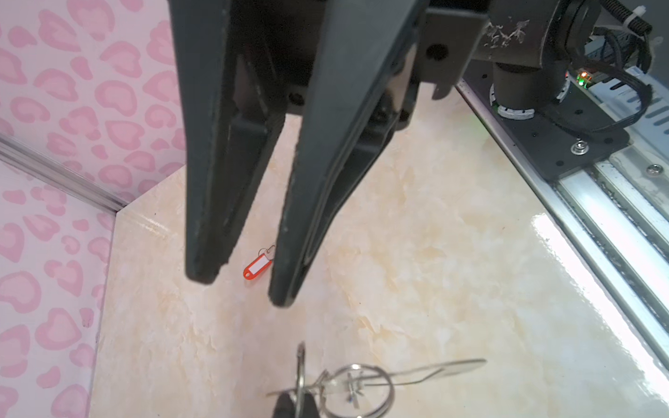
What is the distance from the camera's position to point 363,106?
0.08 meters

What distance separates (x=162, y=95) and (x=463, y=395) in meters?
0.65

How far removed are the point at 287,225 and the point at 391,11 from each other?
1.98 inches

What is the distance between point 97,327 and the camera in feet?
1.85

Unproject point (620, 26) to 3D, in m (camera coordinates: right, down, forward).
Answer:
(0.289, -0.173, 0.381)

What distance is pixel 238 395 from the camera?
37.5 cm

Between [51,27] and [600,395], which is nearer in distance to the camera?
[600,395]

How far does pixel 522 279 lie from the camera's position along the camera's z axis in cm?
31.9

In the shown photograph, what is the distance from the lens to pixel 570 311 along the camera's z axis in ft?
0.97

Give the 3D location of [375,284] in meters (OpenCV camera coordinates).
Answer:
(0.045, 0.082, 0.370)

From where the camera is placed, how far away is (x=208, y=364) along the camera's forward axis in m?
0.41

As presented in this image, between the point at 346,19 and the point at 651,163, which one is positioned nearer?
the point at 346,19

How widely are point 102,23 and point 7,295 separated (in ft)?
1.47

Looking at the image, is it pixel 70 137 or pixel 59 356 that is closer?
pixel 59 356

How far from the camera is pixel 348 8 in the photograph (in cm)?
7.5

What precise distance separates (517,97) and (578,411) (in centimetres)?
26.7

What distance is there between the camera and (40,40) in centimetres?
46.1
